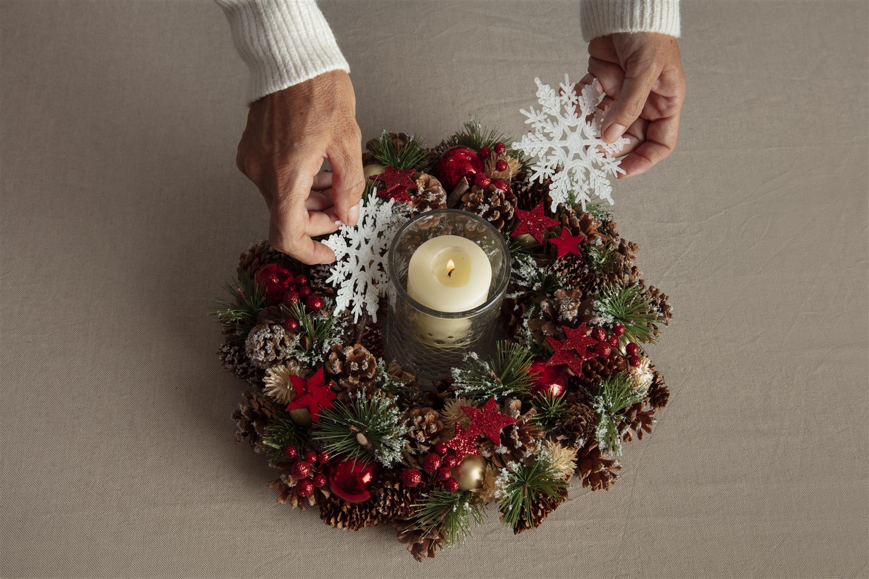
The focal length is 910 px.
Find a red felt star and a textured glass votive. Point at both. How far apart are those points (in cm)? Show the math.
Red felt star: at (312, 394), depth ≈ 70.1 cm
Textured glass votive: at (433, 326), depth ≈ 70.4 cm
Difference in the image plane ≈ 10.6 cm
Depth difference = 70.4 − 70.1 = 0.3 cm
Total distance = √(difference in the image plane² + depth difference²) = √(10.6² + 0.3²) = 10.6 cm
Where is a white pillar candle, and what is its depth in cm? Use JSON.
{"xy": [448, 283], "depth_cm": 69.0}
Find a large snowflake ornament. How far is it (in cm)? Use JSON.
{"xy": [570, 144], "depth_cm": 76.4}
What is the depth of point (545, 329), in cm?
73.1
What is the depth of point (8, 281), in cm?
85.5
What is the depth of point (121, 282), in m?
0.851
